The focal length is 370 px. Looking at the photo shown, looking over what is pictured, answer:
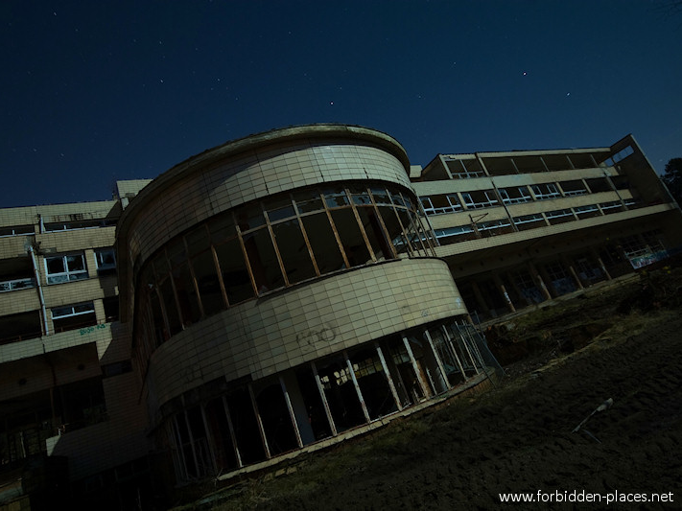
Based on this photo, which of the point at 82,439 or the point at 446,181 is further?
the point at 446,181

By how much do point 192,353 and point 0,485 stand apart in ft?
54.0

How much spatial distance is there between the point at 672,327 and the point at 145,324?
1746cm

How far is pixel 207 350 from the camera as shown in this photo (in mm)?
10166

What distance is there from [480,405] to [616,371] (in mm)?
2937

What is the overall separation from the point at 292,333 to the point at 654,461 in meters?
7.19

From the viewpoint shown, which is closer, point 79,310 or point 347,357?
point 347,357

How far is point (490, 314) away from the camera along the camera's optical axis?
30932 mm

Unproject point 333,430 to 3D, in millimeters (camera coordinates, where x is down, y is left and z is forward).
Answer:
(4354, 205, 9157)

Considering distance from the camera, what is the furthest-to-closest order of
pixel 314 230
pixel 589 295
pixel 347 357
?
pixel 589 295 > pixel 314 230 > pixel 347 357

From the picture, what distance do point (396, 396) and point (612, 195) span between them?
39.3 m

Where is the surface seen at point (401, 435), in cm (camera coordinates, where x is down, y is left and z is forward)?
(406, -135, 837)

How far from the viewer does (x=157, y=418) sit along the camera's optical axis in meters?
12.2

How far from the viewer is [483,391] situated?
10.4m

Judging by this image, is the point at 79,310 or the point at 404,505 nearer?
the point at 404,505

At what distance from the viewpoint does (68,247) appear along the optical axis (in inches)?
890

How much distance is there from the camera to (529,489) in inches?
177

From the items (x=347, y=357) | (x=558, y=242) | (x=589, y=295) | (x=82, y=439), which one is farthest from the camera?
(x=558, y=242)

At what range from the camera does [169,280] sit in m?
13.6

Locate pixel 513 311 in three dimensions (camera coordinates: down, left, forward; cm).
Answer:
(436, -1349, 2954)

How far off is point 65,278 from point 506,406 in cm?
2500

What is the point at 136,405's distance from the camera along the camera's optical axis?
20028 millimetres

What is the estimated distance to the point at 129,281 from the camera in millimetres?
16315
